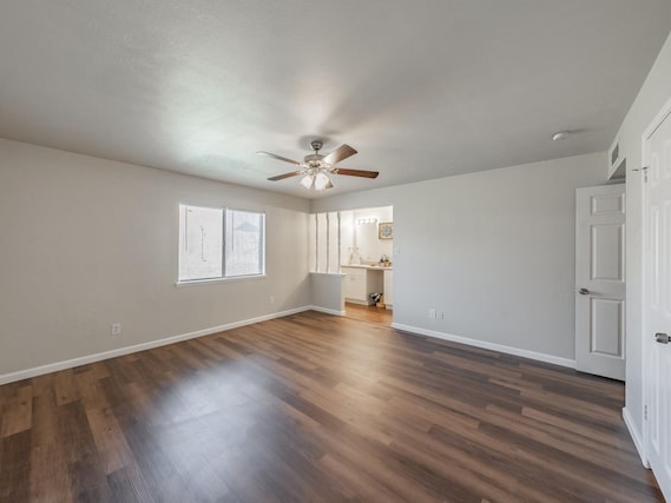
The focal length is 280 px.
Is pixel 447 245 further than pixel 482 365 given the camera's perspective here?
Yes

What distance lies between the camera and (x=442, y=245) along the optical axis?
14.1 feet

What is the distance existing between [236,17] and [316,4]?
0.38m

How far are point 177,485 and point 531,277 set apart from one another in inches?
159

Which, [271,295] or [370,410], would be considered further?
[271,295]

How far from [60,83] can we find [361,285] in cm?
595

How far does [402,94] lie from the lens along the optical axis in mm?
1988

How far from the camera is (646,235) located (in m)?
1.86

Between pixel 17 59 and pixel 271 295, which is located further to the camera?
pixel 271 295

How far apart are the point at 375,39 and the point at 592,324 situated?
360 cm

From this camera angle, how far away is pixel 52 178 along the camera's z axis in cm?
290

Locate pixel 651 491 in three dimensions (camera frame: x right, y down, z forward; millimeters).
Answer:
(1759, 1345, 1673)

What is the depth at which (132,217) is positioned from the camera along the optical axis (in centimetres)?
349

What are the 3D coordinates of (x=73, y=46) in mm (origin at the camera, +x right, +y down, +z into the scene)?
(-1412, -1104, 1447)

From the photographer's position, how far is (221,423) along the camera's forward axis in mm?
2144

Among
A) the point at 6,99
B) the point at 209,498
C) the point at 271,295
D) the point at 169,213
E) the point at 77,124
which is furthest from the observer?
the point at 271,295

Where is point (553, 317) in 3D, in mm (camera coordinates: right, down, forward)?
(2574, 784, 3492)

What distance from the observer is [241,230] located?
4.89 meters

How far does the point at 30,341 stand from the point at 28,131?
210cm

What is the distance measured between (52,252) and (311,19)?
3.54m

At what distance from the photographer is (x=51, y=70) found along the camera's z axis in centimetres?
164

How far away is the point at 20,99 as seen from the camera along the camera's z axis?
195 cm

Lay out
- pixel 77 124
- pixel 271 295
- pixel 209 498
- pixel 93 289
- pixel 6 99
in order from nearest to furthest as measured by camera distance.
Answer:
pixel 209 498, pixel 6 99, pixel 77 124, pixel 93 289, pixel 271 295
